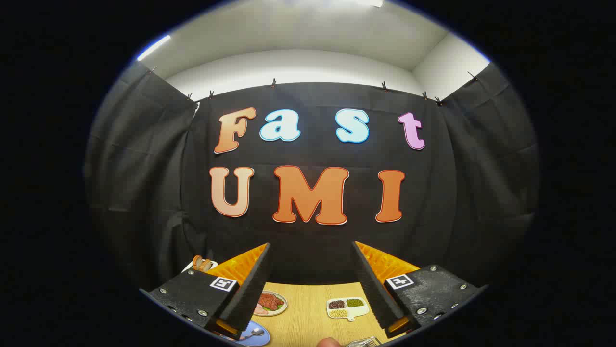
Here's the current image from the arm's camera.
Q: Estimate how far from the lens pixel column 388, row 181 is. No need to be exact.
A: Its depth is about 0.74 m.
Q: Tell me the distance between pixel column 388, row 181 and pixel column 245, row 211. No need to be exact.
A: It comes to 0.76 m.
Q: depth from camera for pixel column 245, row 211
No need to be exact.
A: Around 0.76 m.
Q: the depth at pixel column 214, row 210? No need to be exact.
A: 0.78 m from the camera.
Q: Let me know the depth of pixel column 318, row 181. No need to be exact.
A: Its depth is about 0.75 m.
